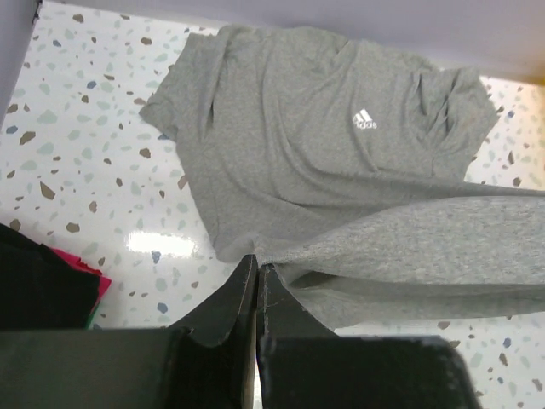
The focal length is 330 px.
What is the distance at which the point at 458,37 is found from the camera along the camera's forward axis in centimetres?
59.5

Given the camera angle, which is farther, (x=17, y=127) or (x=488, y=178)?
(x=488, y=178)

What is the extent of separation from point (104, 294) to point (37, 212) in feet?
0.501

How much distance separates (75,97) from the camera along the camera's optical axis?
1.689 ft

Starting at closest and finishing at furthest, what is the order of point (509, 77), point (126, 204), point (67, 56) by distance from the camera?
point (126, 204) < point (67, 56) < point (509, 77)

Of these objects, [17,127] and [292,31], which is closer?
[17,127]

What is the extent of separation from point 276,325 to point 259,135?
48.7 centimetres

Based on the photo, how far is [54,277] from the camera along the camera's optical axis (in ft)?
1.174

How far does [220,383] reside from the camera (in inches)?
2.06

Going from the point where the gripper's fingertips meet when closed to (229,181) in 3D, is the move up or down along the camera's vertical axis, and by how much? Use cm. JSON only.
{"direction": "up", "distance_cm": 6.5}

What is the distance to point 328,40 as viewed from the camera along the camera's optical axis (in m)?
0.596

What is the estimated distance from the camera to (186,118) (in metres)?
0.531

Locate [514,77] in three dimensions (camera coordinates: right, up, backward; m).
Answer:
(0.463, 0.253, -0.642)

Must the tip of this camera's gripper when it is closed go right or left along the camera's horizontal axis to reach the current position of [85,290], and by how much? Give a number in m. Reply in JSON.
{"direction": "left", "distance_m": 0.214}

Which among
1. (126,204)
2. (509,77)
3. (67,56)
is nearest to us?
(126,204)

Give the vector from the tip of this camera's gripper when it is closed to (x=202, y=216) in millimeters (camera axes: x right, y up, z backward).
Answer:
(-105, 11, -349)

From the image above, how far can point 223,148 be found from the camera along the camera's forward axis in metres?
0.526

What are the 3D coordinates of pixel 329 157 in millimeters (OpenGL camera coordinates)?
(84, 82, -546)

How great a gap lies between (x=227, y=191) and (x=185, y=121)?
134 mm

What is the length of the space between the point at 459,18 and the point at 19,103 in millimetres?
722

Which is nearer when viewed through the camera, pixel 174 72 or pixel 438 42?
pixel 174 72

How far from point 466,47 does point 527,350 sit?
0.533m

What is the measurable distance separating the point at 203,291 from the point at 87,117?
32.4 centimetres

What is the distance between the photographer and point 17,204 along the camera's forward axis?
0.466 metres

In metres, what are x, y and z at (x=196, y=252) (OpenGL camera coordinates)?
(-0.119, -0.066, -0.483)

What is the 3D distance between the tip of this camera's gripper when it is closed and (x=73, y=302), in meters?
0.316

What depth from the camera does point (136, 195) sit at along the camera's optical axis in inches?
19.34
